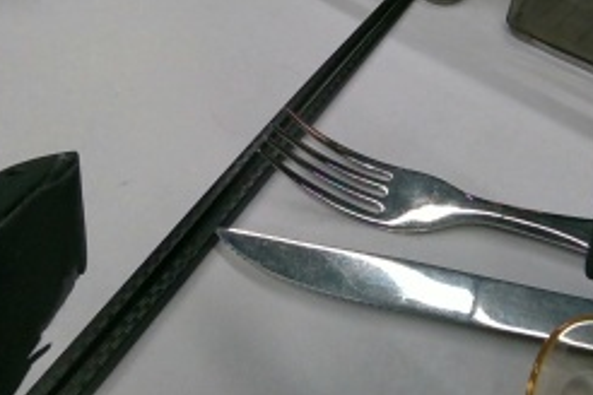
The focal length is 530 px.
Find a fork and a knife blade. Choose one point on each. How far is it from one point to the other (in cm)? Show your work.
Fork: at (401, 198), depth ≈ 16.5 cm
Knife blade: at (394, 283), depth ≈ 14.6 cm
Difference in the image plane ≈ 2.2 cm
Depth difference = 16.5 − 14.6 = 1.9 cm
Straight-line distance = √(difference in the image plane² + depth difference²) = √(2.2² + 1.9²) = 2.9 cm
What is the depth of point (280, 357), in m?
0.137
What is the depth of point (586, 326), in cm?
13.1
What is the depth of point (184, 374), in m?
0.137
